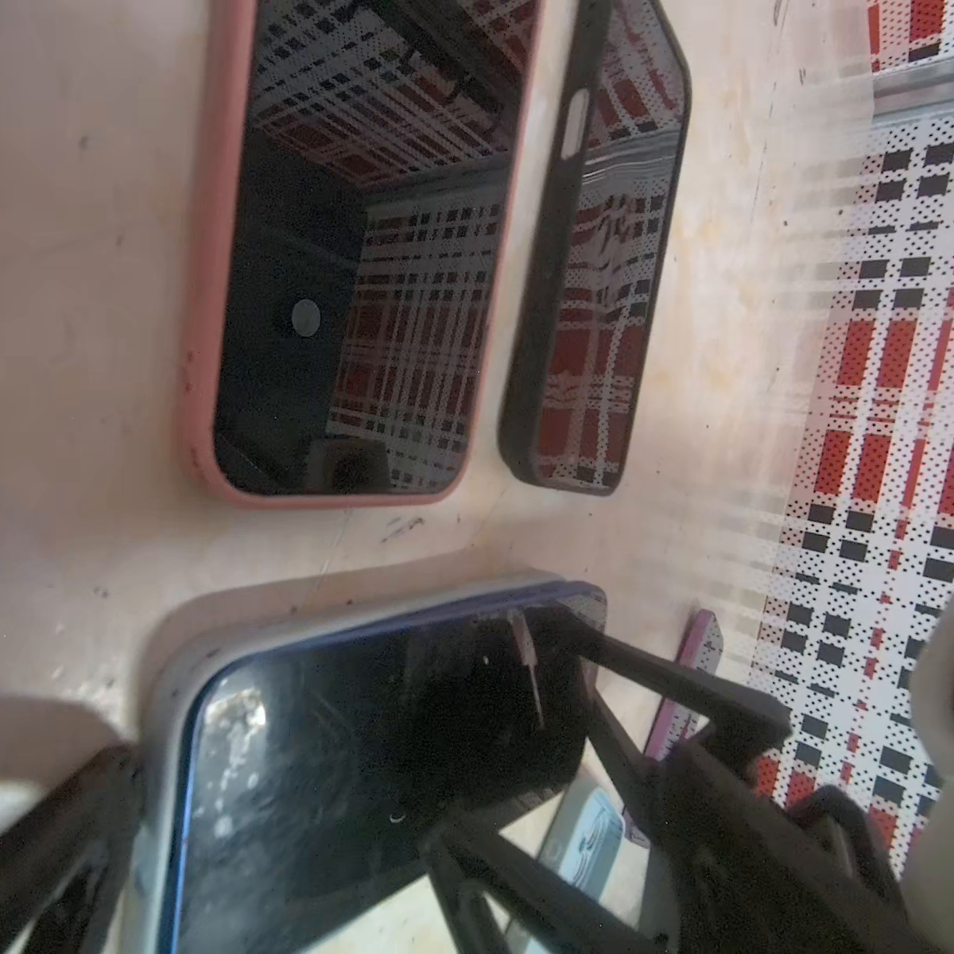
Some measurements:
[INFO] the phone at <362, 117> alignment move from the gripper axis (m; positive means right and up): (-0.005, 0.098)
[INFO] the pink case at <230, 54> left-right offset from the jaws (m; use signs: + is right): -0.024
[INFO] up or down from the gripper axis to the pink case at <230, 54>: up
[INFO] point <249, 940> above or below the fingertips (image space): below
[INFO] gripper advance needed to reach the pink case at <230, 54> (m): 0.037
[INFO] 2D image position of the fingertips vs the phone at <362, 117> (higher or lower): lower
